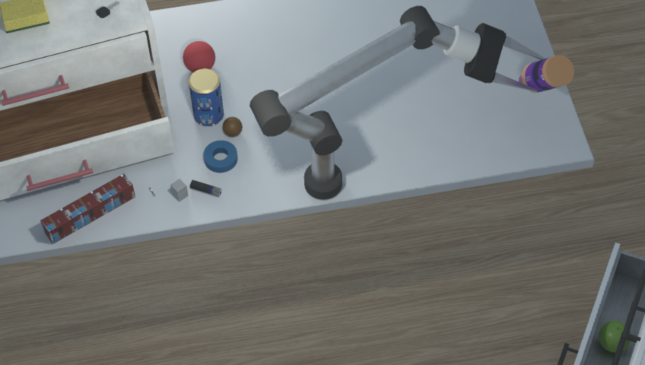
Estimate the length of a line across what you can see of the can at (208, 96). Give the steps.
Actual size ~ 6.4 cm
Endpoints: (191, 99), (221, 95)
Apparent size = sqrt((221 - 191)**2 + (99 - 95)**2) = 30 px
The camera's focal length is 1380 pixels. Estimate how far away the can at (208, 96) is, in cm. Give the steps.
Depth = focal length * actual size / apparent size = 1380 * 6.4 / 30 = 294.4 cm
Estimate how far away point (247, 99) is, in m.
3.00
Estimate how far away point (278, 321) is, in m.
3.38
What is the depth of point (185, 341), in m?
3.35
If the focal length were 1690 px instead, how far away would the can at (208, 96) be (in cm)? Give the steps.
Depth = focal length * actual size / apparent size = 1690 * 6.4 / 30 = 360.5 cm
